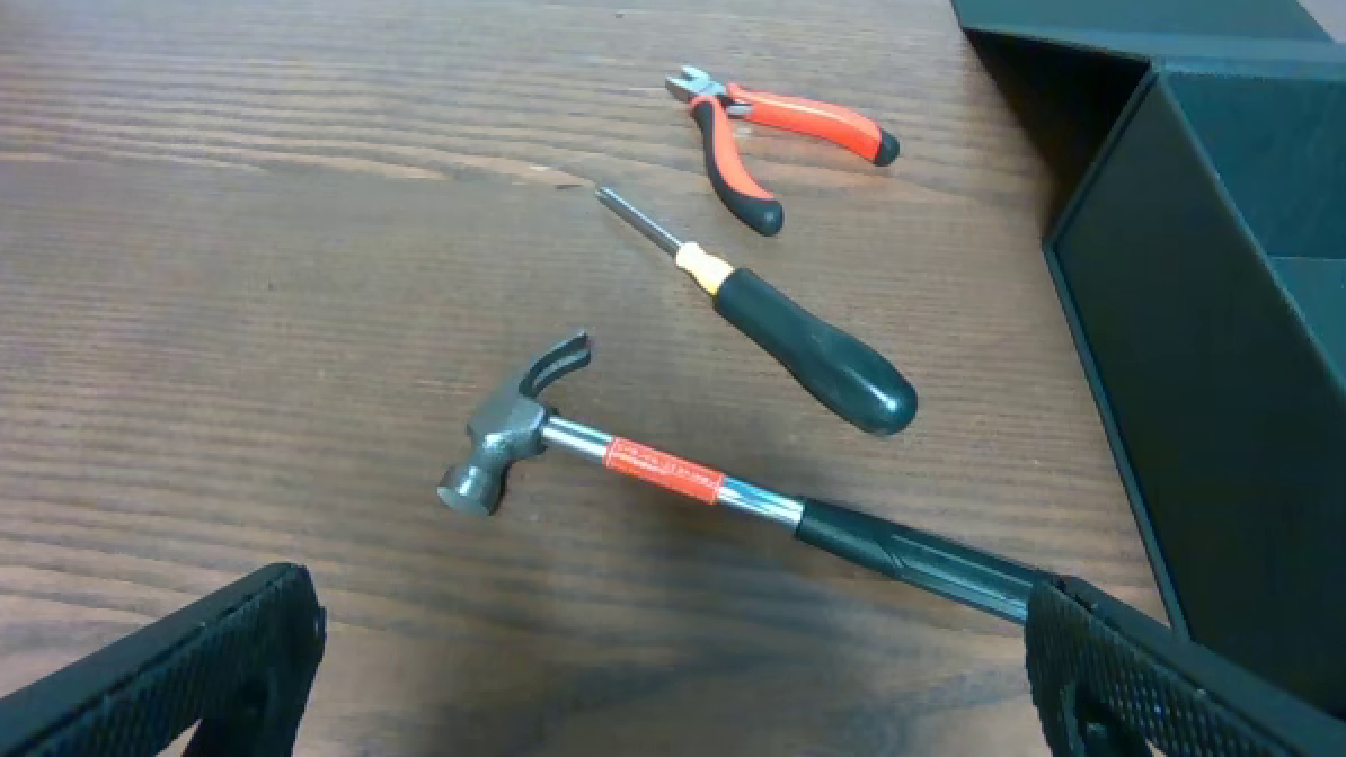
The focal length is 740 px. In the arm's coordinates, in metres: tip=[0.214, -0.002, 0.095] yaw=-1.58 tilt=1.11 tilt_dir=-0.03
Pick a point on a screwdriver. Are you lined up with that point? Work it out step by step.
Screwdriver: pixel (837, 366)
Where the gripper would land if lowered straight down: (661, 750)
Offset right in the picture ≈ 0.053 m
Offset up in the picture ≈ 0.106 m
Picture right, in the arm's axes = (cos(yaw), sin(yaw)) = (cos(-1.58), sin(-1.58)) = (-0.009, -1.000)
Picture up, in the arm's axes = (-sin(yaw), cos(yaw)) = (1.000, -0.009)
Move = offset right × picture right + offset up × picture up = 0.053 × (-0.009, -1.000) + 0.106 × (1.000, -0.009) = (0.106, -0.054) m
Goal = tip + move = (0.214, -0.002) + (0.106, -0.054) = (0.320, -0.056) m
Distance to move = √(0.106² + (-0.054)²) = 0.119 m
Lined up (within 0.02 m)? 0.119 ≥ 0.02, so no
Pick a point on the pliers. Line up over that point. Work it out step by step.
Pliers: pixel (722, 102)
Where the gripper would land if lowered straight down: (661, 750)
Offset right in the picture ≈ 0.021 m
Offset up in the picture ≈ 0.252 m
Picture right, in the arm's axes = (cos(yaw), sin(yaw)) = (cos(-1.58), sin(-1.58)) = (-0.009, -1.000)
Picture up, in the arm's axes = (-sin(yaw), cos(yaw)) = (1.000, -0.009)
Move = offset right × picture right + offset up × picture up = 0.021 × (-0.009, -1.000) + 0.252 × (1.000, -0.009) = (0.252, -0.023) m
Goal = tip + move = (0.214, -0.002) + (0.252, -0.023) = (0.466, -0.025) m
Distance to move = √(0.252² + (-0.023)²) = 0.253 m
Lined up before the move (within 0.02 m)? 0.253 ≥ 0.02, so no
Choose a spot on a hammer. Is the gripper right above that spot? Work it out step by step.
Hammer: pixel (517, 426)
Where the gripper would land if lowered straight down: (661, 750)
Offset right in the picture ≈ -0.045 m
Offset up in the picture ≈ 0.083 m
Picture right, in the arm's axes = (cos(yaw), sin(yaw)) = (cos(-1.58), sin(-1.58)) = (-0.009, -1.000)
Picture up, in the arm's axes = (-sin(yaw), cos(yaw)) = (1.000, -0.009)
Move = offset right × picture right + offset up × picture up = -0.045 × (-0.009, -1.000) + 0.083 × (1.000, -0.009) = (0.083, 0.044) m
Goal = tip + move = (0.214, -0.002) + (0.083, 0.044) = (0.297, 0.042) m
Distance to move = √(0.083² + 0.044²) = 0.094 m
Lined up (within 0.02 m)? 0.094 ≥ 0.02, so no
